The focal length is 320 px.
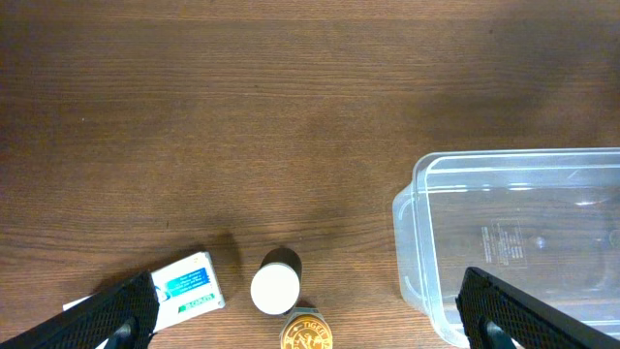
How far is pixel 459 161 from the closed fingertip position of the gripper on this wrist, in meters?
0.19

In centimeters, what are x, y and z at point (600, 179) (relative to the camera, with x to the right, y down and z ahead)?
(31.4, 0.5, 33.8)

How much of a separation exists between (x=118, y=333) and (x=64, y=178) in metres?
0.31

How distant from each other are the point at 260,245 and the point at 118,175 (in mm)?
162

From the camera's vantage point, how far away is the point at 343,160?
334 mm

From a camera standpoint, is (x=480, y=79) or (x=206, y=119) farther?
(x=480, y=79)

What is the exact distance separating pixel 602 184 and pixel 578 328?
0.38 meters

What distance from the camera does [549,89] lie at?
0.37 meters

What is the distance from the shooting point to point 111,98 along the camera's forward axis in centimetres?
34.2

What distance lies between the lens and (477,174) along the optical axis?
0.33 meters

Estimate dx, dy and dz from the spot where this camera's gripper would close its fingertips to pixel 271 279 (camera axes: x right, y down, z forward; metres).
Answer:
(-0.023, 0.030, 0.098)

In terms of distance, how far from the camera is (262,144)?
1.097ft

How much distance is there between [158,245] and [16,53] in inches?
10.99

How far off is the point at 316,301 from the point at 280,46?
0.930 feet

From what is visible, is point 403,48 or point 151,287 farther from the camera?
point 403,48

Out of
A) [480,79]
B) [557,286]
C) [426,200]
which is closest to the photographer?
[426,200]

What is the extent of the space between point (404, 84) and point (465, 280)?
306 millimetres

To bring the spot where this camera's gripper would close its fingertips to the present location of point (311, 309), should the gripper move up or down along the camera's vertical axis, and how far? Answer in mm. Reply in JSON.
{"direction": "down", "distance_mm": 87}

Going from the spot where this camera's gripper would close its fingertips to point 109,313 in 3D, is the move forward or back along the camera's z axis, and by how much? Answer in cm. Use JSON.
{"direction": "back", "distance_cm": 2.1}

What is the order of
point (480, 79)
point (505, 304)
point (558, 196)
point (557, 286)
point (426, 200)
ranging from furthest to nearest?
point (480, 79) → point (558, 196) → point (557, 286) → point (426, 200) → point (505, 304)

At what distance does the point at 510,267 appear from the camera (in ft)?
1.02

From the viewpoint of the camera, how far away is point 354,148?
1.108ft

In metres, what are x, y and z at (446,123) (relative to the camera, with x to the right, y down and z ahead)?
(0.151, -0.058, 0.351)

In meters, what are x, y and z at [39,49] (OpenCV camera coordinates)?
(-0.308, -0.142, 0.353)

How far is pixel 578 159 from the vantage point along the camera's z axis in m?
0.25

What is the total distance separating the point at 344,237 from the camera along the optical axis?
312mm

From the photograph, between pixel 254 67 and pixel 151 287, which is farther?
pixel 254 67
